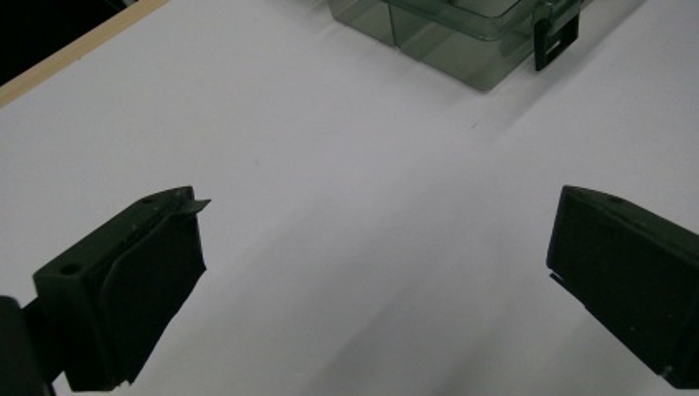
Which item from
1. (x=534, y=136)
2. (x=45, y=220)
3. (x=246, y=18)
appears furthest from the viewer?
(x=246, y=18)

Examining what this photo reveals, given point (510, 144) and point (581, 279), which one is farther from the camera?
point (510, 144)

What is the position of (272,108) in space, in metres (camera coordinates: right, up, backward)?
(-0.045, 0.053, -0.211)

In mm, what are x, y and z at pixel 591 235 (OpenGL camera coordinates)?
(49, -7, -71)

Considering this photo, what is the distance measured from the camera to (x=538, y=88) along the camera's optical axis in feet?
0.567

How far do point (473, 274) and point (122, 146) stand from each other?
0.724 feet

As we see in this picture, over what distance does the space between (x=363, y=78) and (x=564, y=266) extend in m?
0.157

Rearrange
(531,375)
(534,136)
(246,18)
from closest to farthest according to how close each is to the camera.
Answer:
(531,375)
(534,136)
(246,18)

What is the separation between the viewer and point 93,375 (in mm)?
62

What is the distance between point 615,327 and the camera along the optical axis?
0.229 ft

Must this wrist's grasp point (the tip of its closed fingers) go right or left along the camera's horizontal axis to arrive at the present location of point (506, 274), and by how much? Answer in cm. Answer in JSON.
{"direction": "right", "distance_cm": 4.9}

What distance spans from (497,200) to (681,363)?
0.296 ft

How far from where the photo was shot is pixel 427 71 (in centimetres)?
19.7

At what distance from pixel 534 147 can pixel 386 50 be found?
10.6 cm

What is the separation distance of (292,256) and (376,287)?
40 millimetres

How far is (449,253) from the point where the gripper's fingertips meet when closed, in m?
0.047

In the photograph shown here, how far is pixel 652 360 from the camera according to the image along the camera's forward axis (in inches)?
2.50

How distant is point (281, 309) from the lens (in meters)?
0.146

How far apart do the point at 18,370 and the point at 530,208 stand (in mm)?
152

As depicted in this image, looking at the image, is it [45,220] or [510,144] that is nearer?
[510,144]

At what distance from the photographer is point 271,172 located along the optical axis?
0.186 meters

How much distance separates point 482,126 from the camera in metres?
0.169

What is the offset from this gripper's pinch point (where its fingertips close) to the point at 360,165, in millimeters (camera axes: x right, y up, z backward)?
(-5, 18, -63)

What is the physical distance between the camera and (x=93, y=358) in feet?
0.199

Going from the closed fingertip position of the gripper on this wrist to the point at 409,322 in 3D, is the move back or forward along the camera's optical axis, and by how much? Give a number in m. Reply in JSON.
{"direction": "forward", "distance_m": 0.020}

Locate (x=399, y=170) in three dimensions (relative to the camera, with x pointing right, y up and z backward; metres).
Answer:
(0.023, 0.013, -0.167)

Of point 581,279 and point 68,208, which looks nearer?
point 581,279
